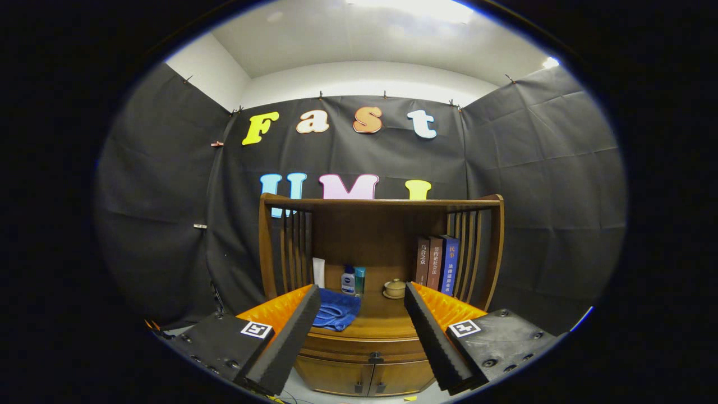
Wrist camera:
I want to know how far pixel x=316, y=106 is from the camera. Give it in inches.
approximately 47.8 in
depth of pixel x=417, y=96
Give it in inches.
approximately 51.5 in
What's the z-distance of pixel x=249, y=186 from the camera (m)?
approximately 1.036 m
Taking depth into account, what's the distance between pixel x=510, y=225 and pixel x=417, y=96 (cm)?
approximately 142.2 cm
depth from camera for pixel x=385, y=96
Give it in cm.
approximately 126.5 cm
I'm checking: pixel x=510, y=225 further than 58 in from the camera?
no
